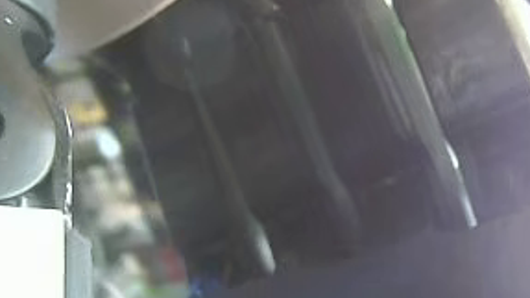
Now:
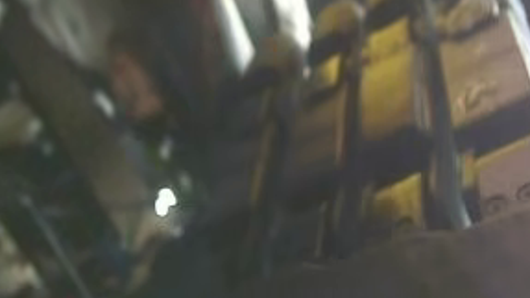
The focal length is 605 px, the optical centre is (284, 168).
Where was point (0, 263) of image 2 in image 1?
[111, 199]
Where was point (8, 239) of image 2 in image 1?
[123, 178]
